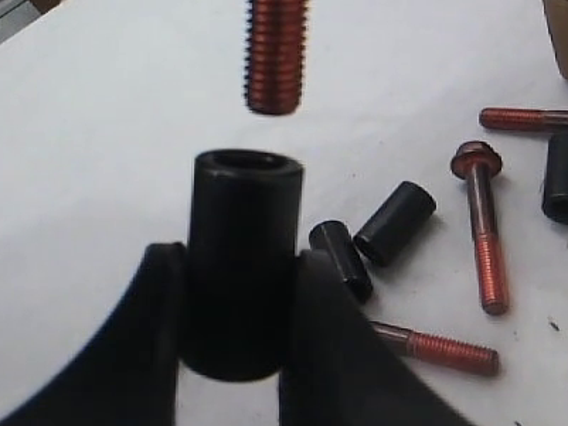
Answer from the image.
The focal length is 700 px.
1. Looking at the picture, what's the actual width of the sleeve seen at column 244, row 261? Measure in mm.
17 millimetres
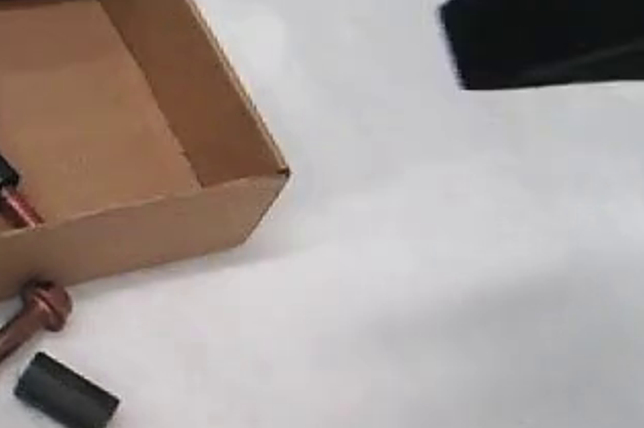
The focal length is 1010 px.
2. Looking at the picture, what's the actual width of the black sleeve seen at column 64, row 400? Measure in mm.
17 millimetres
